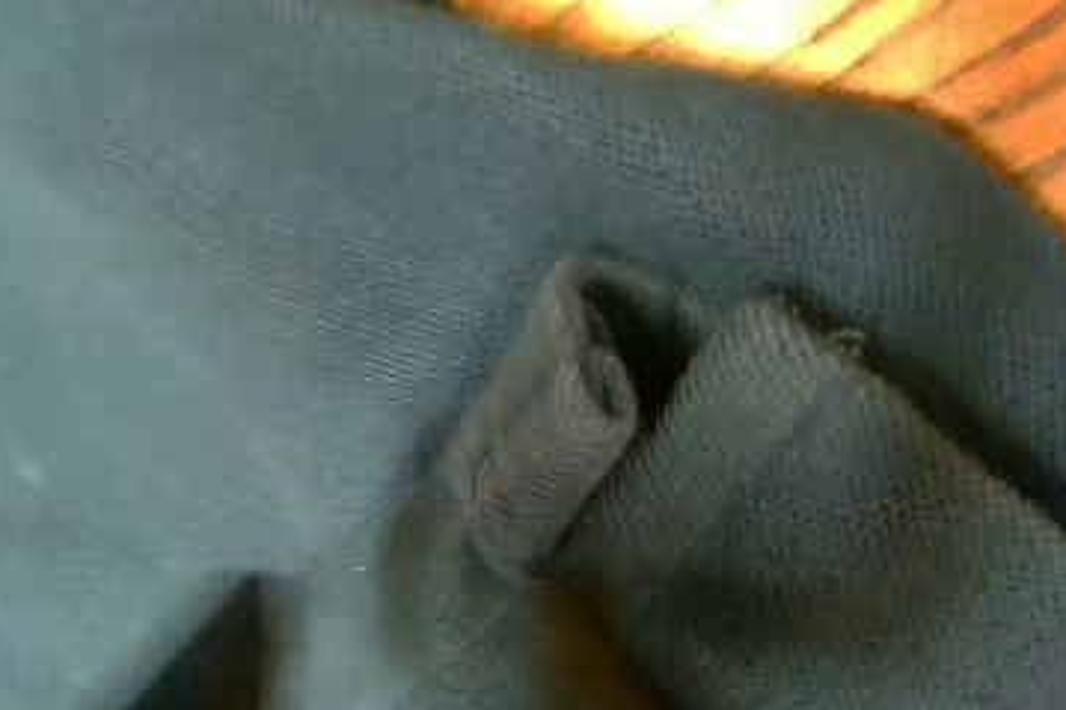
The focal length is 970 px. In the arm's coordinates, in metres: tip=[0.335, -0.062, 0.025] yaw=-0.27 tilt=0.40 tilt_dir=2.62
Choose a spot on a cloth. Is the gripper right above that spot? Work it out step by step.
Cloth: at (28, 215)
Where the gripper would land: (478, 502)
Error right in the picture ≈ -0.075 m
Error up in the picture ≈ 0.024 m
Picture right, in the arm's axes = (cos(yaw), sin(yaw)) = (cos(-0.27), sin(-0.27)) = (0.964, -0.267)
Picture up, in the arm's axes = (-sin(yaw), cos(yaw)) = (0.267, 0.964)
Move = error right × picture right + error up × picture up = -0.075 × (0.964, -0.267) + 0.024 × (0.267, 0.964) = (-0.066, 0.043) m
New position = tip + move = (0.335, -0.062) + (-0.066, 0.043) = (0.269, -0.019) m
Length of the move = √((-0.066)² + 0.043²) = 0.079 m
Lined up (within 0.02 m)? 0.079 ≥ 0.02, so no
